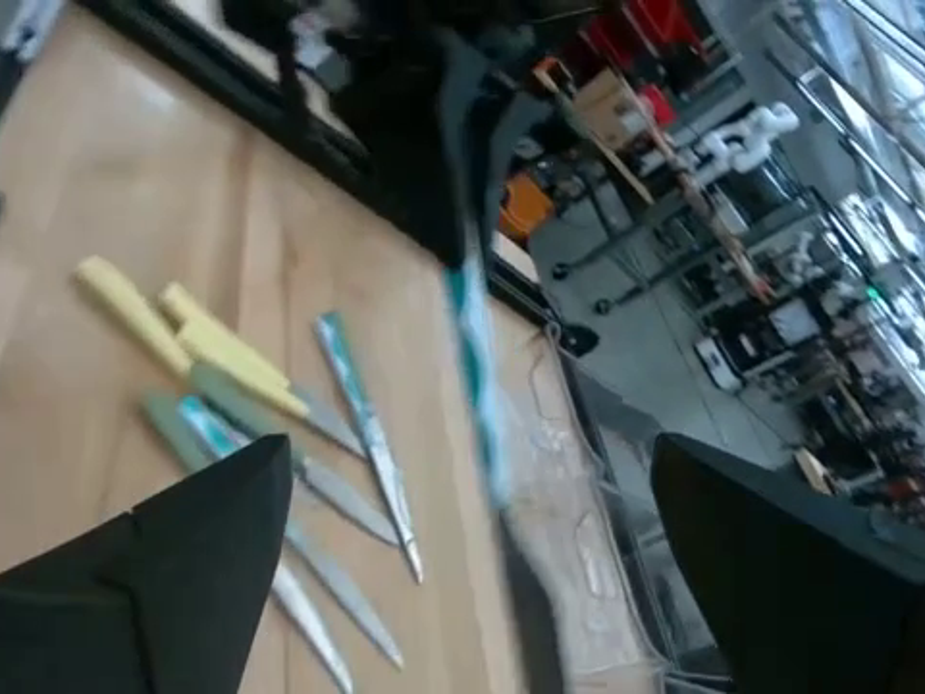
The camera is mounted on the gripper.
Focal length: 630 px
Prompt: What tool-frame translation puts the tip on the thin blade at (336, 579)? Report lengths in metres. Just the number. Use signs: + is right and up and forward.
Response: -0.063, -0.232, 0.237

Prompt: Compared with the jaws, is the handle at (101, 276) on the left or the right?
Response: left

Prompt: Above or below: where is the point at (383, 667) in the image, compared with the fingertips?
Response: below

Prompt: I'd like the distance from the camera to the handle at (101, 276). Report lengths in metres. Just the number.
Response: 0.382

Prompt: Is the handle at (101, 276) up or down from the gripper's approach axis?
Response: down

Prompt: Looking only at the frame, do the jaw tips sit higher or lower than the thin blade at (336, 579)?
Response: higher

